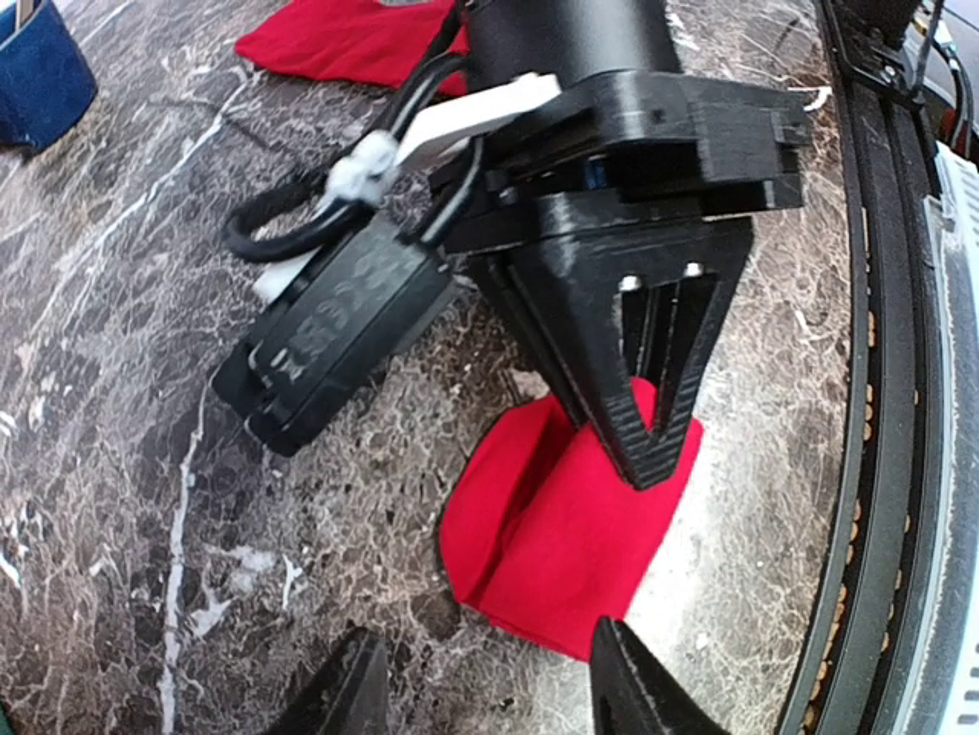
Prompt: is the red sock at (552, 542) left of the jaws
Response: nope

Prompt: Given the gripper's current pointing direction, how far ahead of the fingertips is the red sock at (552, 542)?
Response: 5 cm

